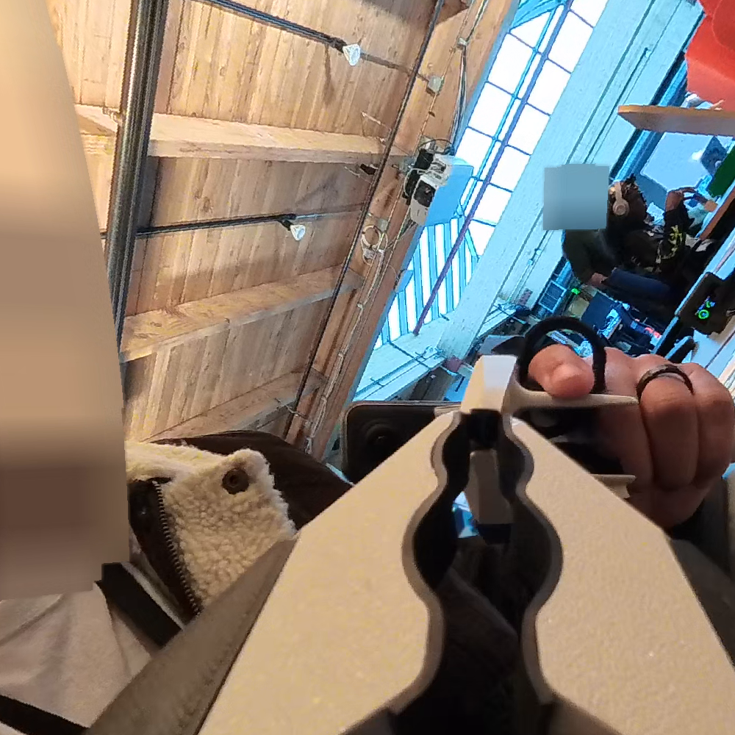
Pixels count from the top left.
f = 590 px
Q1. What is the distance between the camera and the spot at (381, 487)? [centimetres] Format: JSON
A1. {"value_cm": 10.7}

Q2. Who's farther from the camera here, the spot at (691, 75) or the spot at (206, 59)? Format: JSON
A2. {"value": "spot at (206, 59)"}

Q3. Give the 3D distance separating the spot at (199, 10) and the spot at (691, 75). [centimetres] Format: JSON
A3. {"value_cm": 321.5}

